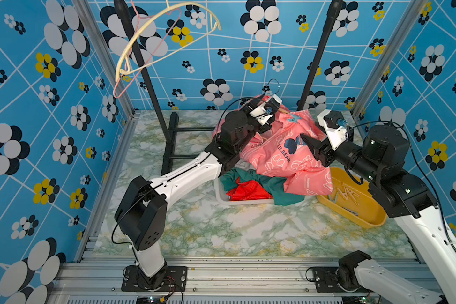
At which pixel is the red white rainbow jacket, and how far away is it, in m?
(249, 190), 0.843 m
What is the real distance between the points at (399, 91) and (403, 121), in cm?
12.5
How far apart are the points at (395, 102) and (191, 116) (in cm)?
92.1
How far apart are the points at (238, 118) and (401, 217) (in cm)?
38.4
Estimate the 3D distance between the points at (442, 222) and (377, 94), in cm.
81.0
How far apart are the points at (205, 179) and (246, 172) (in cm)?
32.5
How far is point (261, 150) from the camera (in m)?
0.776
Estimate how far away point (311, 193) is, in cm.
67.9
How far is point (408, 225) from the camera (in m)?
0.431
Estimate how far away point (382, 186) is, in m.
0.458
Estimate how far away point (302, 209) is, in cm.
90.3
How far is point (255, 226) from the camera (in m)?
0.864
